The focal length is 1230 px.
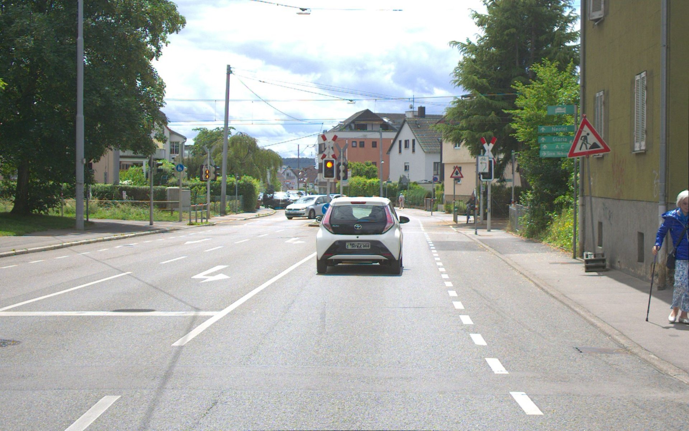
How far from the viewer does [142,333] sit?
13.5 m

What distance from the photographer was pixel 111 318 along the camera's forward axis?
49.5 feet

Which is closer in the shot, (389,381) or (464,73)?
(389,381)

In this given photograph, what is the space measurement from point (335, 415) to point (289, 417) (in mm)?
320

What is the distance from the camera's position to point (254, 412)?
28.3 ft

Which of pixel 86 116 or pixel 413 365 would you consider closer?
pixel 413 365

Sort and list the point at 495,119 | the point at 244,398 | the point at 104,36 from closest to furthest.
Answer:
the point at 244,398
the point at 104,36
the point at 495,119

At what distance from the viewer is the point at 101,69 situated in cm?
4749

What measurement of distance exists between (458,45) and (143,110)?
2546 cm

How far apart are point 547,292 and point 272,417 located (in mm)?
11884

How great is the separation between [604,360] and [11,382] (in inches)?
216

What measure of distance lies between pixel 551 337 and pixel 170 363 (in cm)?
467

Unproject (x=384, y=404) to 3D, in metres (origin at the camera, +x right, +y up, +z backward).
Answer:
(0.31, -1.43, -9.18)

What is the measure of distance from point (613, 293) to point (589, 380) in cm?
891

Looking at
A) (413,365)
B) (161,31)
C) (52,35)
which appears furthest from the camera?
(161,31)

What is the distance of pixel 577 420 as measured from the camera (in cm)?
852

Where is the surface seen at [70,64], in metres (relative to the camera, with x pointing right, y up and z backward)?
(-10.28, 5.52, -46.56)

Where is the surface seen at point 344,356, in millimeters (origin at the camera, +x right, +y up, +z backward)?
(23, -1356, -11538)

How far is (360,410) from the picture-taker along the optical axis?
8.72 metres

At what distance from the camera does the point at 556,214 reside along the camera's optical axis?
4078 centimetres

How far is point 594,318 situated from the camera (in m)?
15.6

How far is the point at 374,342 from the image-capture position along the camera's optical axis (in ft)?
41.7

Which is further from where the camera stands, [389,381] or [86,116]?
[86,116]
